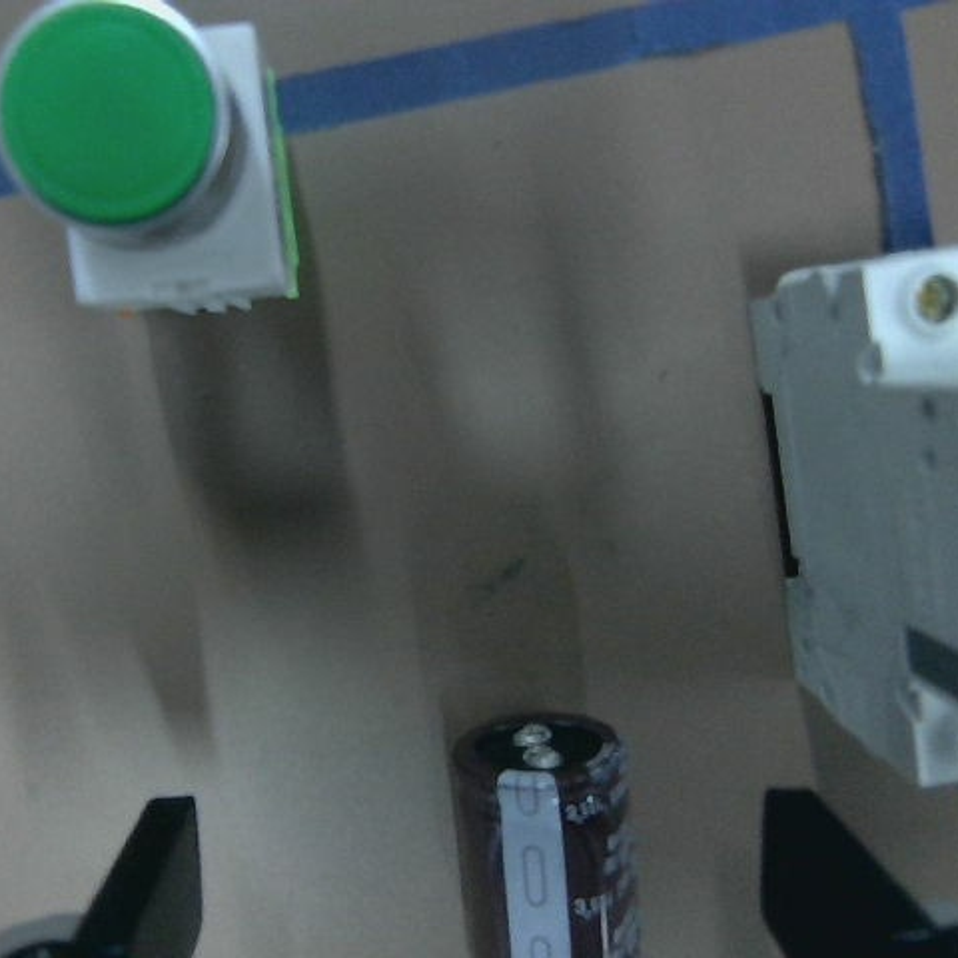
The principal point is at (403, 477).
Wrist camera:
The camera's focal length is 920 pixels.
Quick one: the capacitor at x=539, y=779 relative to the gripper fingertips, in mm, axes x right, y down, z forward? 11, -8, -7
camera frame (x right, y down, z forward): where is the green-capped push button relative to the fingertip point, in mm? -46, -102, -55
